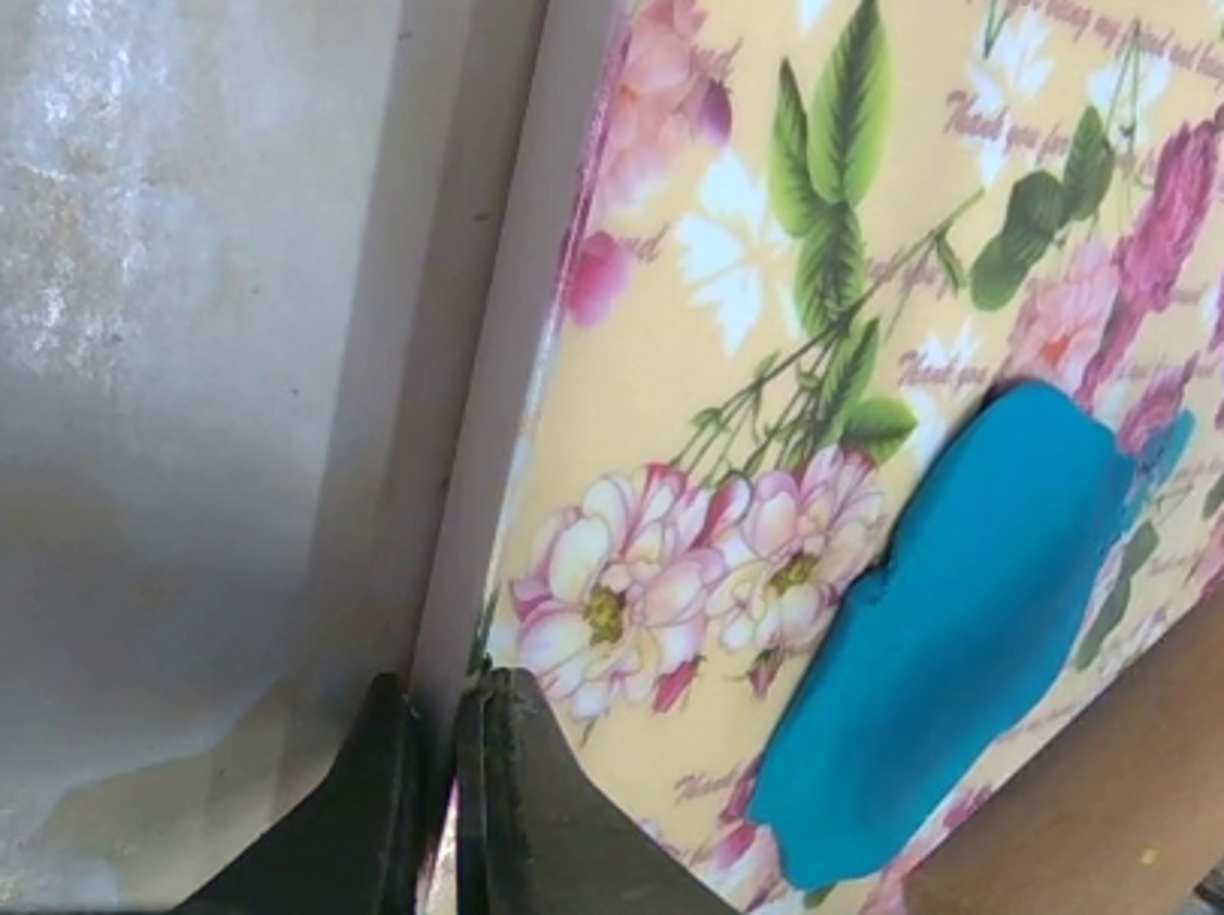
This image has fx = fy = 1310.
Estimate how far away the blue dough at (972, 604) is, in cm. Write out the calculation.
True size ~ 9.8 cm
Edges: (790, 877), (1095, 420)
Apparent size = sqrt((1095 - 790)**2 + (877 - 420)**2) = 549 px
Depth = focal length * true size / apparent size = 1310 * 9.8 / 549 = 23.4 cm
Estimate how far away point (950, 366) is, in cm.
19.5
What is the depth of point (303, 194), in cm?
11.7
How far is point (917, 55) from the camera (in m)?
0.160
